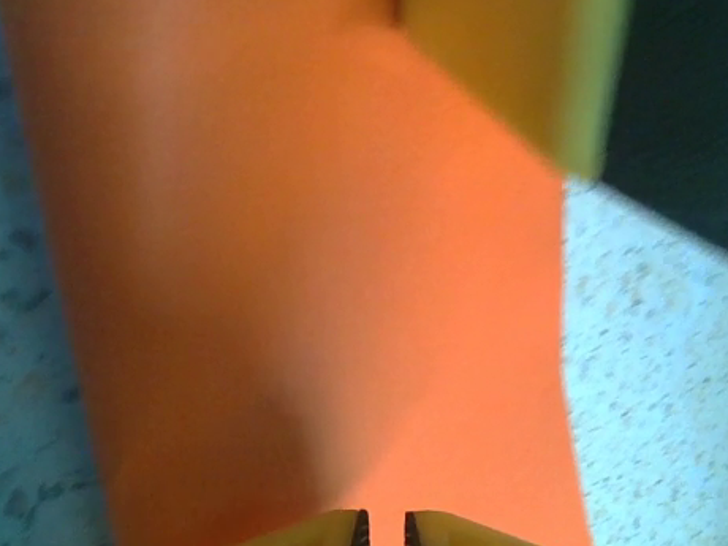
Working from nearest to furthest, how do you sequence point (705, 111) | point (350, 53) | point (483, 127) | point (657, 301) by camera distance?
point (705, 111) → point (350, 53) → point (483, 127) → point (657, 301)

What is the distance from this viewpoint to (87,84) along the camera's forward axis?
6.5cm

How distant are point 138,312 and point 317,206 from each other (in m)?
0.03

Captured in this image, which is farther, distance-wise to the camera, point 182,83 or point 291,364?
point 291,364

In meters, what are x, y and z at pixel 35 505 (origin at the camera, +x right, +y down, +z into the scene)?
(-0.039, 0.027, 0.071)

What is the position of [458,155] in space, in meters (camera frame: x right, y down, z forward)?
(0.016, -0.019, 0.103)

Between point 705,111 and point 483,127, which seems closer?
point 705,111

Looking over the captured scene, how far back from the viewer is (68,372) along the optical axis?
0.07 metres

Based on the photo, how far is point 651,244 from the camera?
5.97 inches

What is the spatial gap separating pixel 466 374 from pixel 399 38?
6.2 cm

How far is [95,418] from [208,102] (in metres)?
0.04

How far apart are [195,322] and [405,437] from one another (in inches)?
1.97

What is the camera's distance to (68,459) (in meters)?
0.07

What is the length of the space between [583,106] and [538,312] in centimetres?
7.1

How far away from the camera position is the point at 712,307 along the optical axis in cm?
18.7

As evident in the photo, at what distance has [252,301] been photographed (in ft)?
0.28

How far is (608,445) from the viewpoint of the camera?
0.540ft

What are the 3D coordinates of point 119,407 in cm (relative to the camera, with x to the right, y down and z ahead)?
(-3.0, 1.7, 7.5)

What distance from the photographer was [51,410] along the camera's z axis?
2.76 inches

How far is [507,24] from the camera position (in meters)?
0.07

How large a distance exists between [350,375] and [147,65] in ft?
0.18

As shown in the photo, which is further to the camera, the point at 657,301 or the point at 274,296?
the point at 657,301

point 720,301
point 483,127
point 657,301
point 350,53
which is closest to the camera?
point 350,53
